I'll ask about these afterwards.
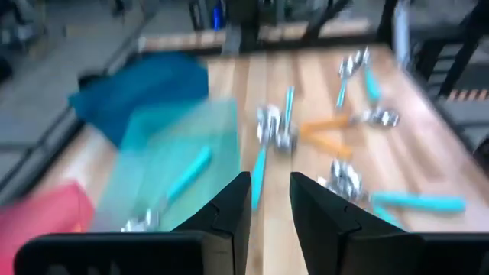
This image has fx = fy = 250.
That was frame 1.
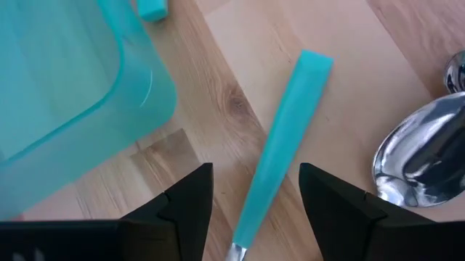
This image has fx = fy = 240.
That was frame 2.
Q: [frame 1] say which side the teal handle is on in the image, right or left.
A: right
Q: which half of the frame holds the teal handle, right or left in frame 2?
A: right
